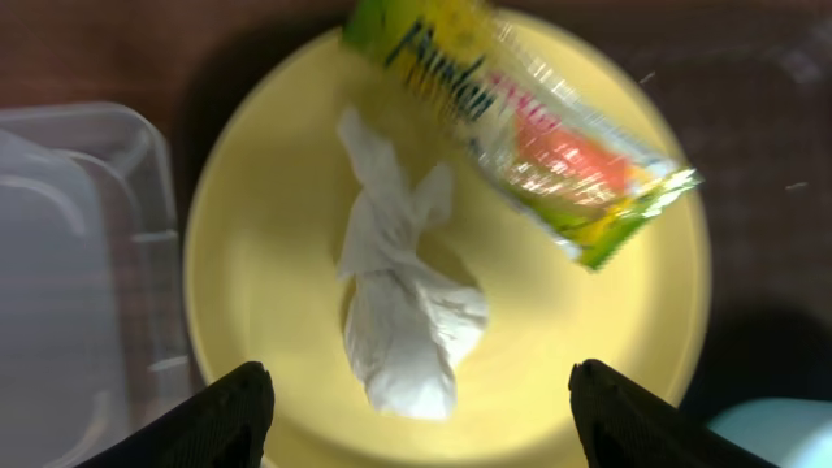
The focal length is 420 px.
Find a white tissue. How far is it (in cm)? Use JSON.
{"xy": [417, 319], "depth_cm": 15.9}
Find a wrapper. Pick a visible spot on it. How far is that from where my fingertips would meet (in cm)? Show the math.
Where the fingertips would meet: pixel (415, 384), depth ≈ 9.5 cm
Wrapper: pixel (588, 180), depth ≈ 16.2 cm
Forward = object depth − fingertip depth = 16.2 − 9.5 = 6.7 cm
Right of the fingertips ≈ 6.6 cm
Down from the fingertips ≈ -5.5 cm
Total distance = √(forward² + right² + down²) = √(6.7² + 6.6² + (-5.5)²) = 10.9 cm
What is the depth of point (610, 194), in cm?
16.2
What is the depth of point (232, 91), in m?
0.157
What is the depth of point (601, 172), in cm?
16.0
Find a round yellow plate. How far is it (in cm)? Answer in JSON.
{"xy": [622, 316], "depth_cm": 17.1}
